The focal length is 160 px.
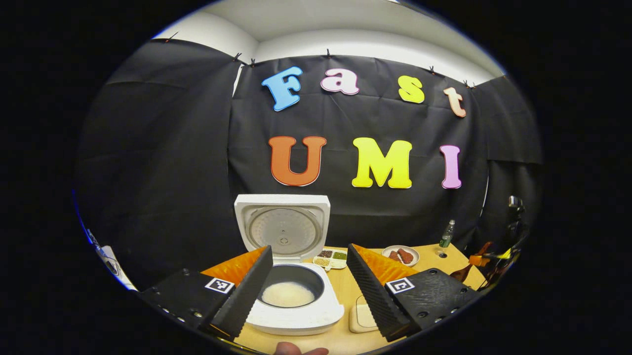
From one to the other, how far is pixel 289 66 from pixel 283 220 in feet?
3.363

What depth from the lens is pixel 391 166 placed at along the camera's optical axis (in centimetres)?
77.4

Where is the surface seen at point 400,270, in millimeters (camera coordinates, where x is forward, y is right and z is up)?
(83, 62, -74)

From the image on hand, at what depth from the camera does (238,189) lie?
871 mm

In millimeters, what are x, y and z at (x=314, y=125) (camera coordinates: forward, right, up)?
(809, -4, 331)

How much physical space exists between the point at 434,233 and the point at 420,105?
2.995 ft

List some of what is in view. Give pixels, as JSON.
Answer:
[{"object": "white rice cooker", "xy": [296, 315]}, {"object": "clear rice container", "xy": [363, 318]}]

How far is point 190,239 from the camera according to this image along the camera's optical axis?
564mm

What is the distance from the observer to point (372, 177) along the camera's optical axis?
2.619 ft

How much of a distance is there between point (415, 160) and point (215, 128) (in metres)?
1.122

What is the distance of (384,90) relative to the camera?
720 mm

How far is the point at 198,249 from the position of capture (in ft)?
1.954

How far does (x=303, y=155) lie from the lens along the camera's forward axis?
832 mm

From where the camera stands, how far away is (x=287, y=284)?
39.5 cm

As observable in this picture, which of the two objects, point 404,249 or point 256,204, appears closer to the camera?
point 256,204

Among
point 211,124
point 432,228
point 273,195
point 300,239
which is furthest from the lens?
point 432,228

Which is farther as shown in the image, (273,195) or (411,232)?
(411,232)

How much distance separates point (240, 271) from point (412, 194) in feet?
2.955
